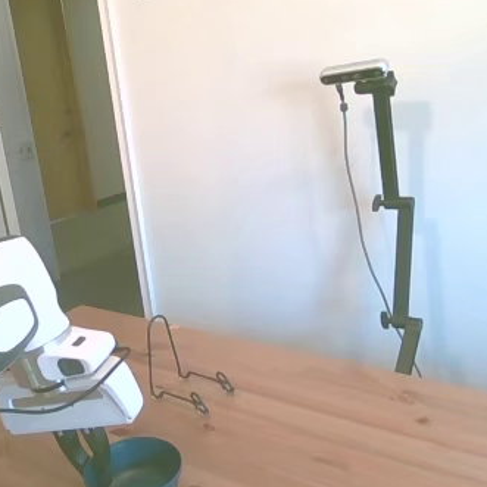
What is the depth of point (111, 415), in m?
0.69
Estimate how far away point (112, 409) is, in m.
0.69
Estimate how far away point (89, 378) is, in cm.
67.1
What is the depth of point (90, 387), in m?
0.69
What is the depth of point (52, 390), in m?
0.69
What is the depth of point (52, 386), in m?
0.70
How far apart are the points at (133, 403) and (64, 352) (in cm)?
10.1
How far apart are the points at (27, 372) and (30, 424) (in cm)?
10.5
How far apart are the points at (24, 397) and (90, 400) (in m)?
0.10
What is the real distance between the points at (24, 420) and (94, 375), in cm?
14.7
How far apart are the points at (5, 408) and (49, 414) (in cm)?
6.7
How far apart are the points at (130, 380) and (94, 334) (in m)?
0.07
